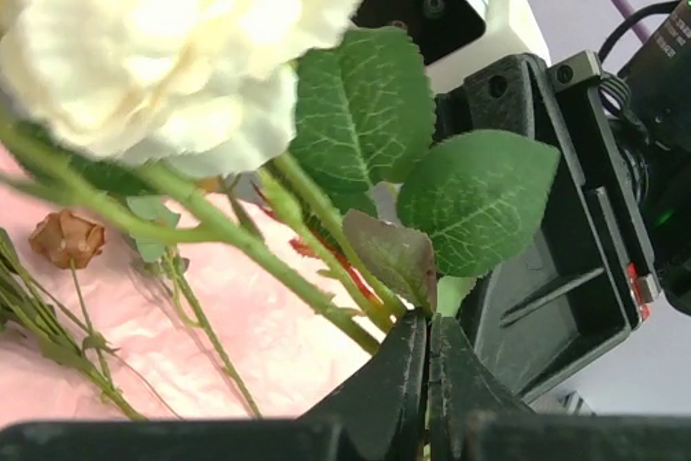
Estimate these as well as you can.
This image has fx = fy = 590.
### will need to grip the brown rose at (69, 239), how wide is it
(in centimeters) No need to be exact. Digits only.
4

